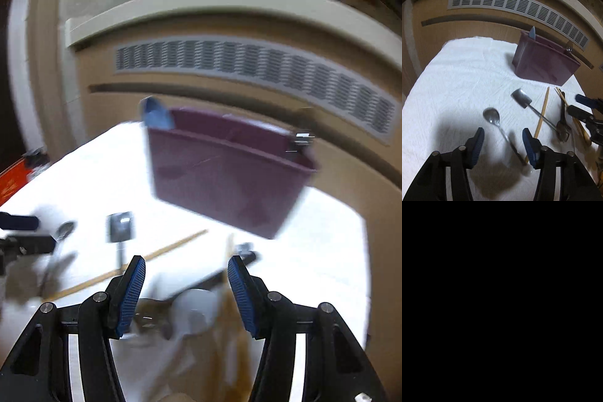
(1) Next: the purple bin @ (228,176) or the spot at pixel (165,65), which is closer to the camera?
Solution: the purple bin @ (228,176)
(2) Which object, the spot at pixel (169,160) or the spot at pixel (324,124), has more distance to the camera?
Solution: the spot at pixel (324,124)
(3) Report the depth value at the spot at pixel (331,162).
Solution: ~26.2 centimetres
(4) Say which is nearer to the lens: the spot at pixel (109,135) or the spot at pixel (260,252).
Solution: the spot at pixel (260,252)
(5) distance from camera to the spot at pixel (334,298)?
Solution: ~16.2 centimetres
